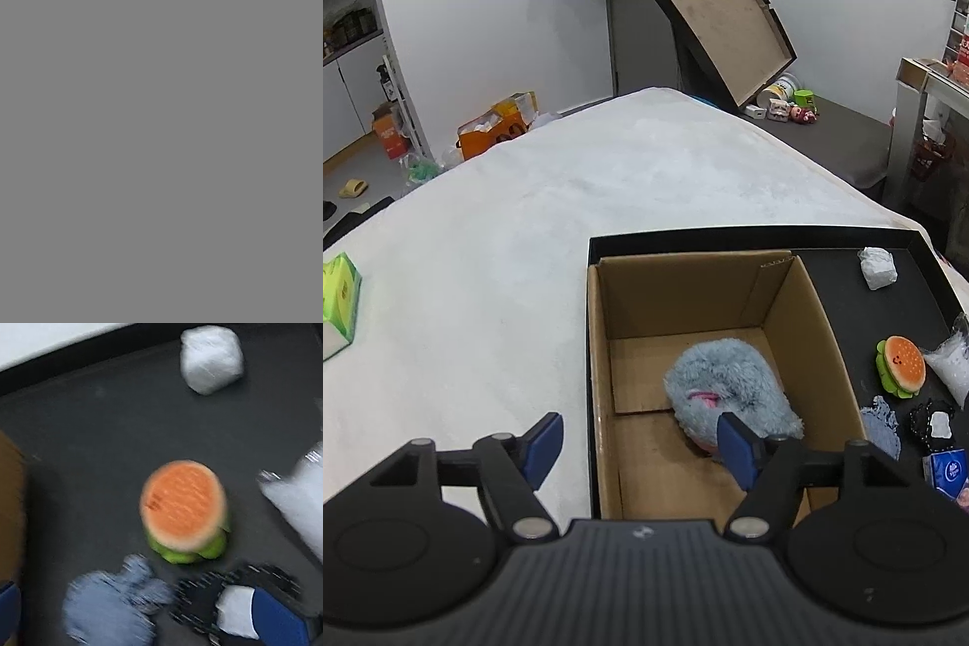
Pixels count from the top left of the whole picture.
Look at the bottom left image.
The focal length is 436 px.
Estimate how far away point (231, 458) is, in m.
0.290
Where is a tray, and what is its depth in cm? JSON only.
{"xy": [100, 425], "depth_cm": 35.0}
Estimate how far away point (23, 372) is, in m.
0.391
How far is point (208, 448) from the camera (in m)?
0.301
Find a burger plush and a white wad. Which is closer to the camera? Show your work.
Burger plush: pixel (184, 510), depth ≈ 25.2 cm
White wad: pixel (211, 361), depth ≈ 30.5 cm
Comparison: 25.2 < 30.5
Closer: burger plush
